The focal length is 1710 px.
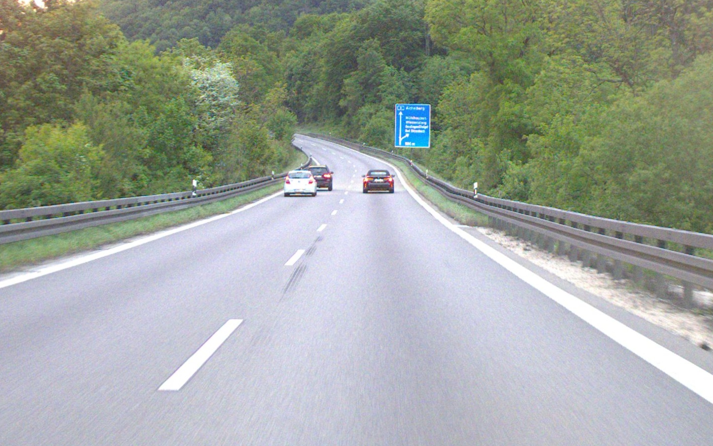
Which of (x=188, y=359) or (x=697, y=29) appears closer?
(x=188, y=359)

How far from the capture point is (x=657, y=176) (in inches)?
2437

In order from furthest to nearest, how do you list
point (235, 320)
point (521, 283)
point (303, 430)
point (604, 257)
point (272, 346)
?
point (604, 257) > point (521, 283) > point (235, 320) > point (272, 346) > point (303, 430)

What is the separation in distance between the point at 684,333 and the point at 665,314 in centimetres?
223

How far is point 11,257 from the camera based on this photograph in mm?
27545

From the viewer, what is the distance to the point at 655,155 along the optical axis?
213ft

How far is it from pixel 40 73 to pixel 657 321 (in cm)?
5935

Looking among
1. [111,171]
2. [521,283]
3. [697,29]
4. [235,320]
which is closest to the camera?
[235,320]

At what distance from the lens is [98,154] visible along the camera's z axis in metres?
55.1

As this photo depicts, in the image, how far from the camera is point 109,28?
7360cm

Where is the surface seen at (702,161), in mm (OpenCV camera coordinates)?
(12555, -2226, 61616)

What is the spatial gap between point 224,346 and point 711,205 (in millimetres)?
47199

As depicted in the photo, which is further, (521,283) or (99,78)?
(99,78)

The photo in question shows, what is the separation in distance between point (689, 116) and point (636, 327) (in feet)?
147

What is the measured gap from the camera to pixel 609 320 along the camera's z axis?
18.8 meters

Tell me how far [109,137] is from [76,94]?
1599cm

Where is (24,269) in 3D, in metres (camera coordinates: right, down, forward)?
(-5.26, 0.74, 27.17)

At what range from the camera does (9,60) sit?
7175cm

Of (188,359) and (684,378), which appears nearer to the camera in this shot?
(684,378)

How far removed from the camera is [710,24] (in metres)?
73.4

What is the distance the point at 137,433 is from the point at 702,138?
5254cm

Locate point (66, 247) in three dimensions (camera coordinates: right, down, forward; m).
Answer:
(-5.39, 0.45, 31.84)

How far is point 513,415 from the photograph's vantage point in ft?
36.9
